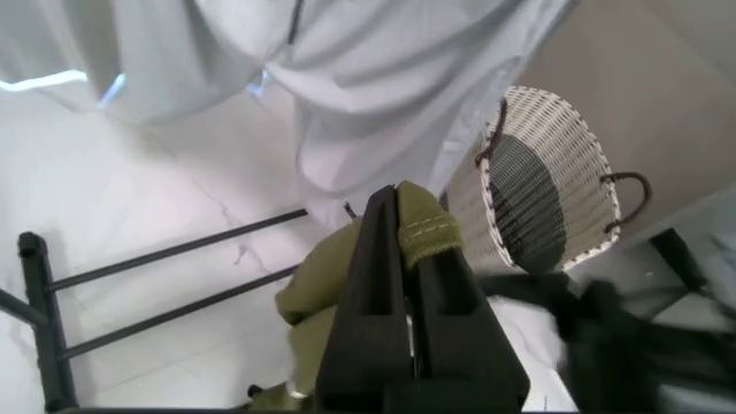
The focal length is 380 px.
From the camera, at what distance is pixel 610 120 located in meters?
1.271

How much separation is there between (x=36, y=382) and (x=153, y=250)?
0.304 meters

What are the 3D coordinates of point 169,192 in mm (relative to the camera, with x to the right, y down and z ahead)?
(-483, -41, 927)

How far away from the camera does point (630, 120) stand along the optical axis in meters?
1.221

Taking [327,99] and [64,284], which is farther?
[64,284]

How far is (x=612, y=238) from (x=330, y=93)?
1.935ft

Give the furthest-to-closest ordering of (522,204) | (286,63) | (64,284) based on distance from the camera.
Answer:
1. (522,204)
2. (64,284)
3. (286,63)

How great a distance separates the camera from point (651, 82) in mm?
1157

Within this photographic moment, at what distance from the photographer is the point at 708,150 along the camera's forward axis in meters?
1.080

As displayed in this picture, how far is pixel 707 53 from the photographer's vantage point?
1046mm

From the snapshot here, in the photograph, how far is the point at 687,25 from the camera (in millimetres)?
1066

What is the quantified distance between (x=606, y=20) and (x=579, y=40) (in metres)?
0.098

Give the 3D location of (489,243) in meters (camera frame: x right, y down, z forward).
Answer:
(0.213, 0.058, 0.630)

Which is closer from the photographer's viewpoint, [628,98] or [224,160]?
[224,160]

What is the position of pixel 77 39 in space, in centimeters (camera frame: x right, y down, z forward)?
(-67.9, -40.3, 87.8)

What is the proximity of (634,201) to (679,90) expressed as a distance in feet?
1.188

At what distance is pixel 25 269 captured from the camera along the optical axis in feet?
2.376

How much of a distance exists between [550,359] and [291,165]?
0.905m

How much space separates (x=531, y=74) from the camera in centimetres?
145.4

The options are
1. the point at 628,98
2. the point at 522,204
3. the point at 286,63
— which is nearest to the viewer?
the point at 286,63

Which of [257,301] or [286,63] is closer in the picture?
[286,63]

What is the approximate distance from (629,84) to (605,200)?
0.714m

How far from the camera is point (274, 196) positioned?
3.331ft
